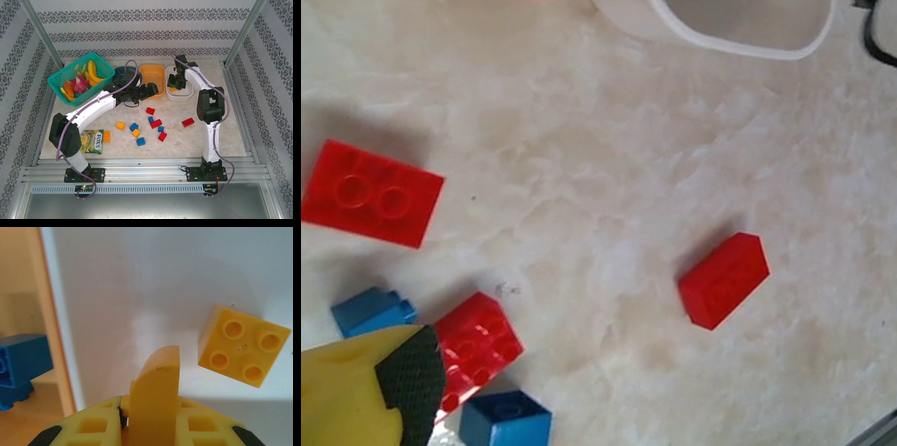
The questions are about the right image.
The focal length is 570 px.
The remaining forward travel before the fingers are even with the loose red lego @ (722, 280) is 219 mm.
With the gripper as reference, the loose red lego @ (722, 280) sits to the right.
